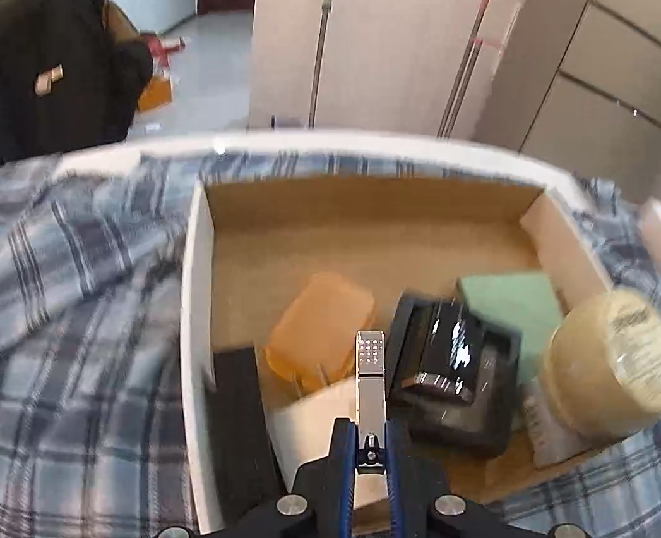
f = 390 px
How far off is the black case near (454,373) from whoever took this picture?
Answer:
The depth is 14.8 centimeters.
Depth-wise, the green card near (514,298) or the orange soap-like block near (321,332): which comes first?
Answer:
The closer one is the orange soap-like block.
Distance of the white box near (319,414) from the lens?
Answer:
Maybe 14.5 centimeters.
How far does the camera sit from the round cream tin near (615,361)?
Answer:
Close to 12.7 centimeters.
From the camera's viewpoint, is the cardboard box near (370,224) closer in than the metal nail clipper near (372,373)?
Answer:
no
distance camera the surface at (521,329)
Answer:
It's 20.6 centimeters away.
